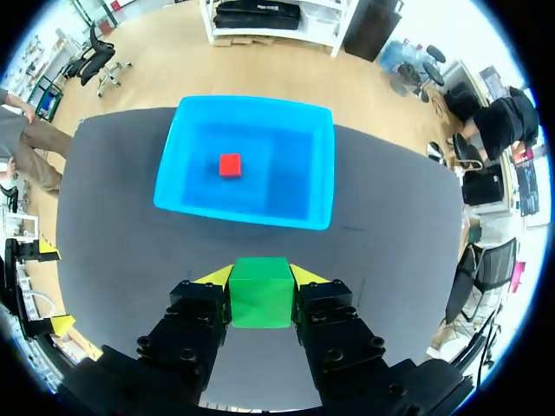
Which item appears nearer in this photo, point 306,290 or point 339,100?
point 306,290

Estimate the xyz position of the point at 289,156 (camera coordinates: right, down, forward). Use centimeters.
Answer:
(3.5, -7.3, 29.0)

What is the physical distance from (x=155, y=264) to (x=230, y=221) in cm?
16.1

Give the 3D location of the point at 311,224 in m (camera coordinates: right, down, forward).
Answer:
(0.052, 0.026, 0.210)

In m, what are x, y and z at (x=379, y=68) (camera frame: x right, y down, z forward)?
(1.087, -1.295, 1.176)

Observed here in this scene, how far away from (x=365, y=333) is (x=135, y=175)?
0.39 metres

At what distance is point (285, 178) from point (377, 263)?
226 mm

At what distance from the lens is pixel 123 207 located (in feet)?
0.91

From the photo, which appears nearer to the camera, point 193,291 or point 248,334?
point 193,291

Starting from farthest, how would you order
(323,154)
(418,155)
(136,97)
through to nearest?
1. (136,97)
2. (418,155)
3. (323,154)

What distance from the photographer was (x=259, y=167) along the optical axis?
28.6 cm

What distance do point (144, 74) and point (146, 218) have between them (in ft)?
5.78

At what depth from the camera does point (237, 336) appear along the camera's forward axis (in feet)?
0.84

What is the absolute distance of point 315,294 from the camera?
0.08 m

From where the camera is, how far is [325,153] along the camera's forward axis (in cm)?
23.1

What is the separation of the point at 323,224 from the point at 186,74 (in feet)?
5.13

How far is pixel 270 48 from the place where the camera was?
45.38 inches

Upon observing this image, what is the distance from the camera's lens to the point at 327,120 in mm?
228

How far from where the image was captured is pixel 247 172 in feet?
0.94

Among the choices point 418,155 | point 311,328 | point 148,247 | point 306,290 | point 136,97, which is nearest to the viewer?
point 311,328

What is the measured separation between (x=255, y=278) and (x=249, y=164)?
0.725 ft

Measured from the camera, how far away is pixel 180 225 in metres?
0.28

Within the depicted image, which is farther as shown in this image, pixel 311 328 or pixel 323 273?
pixel 323 273
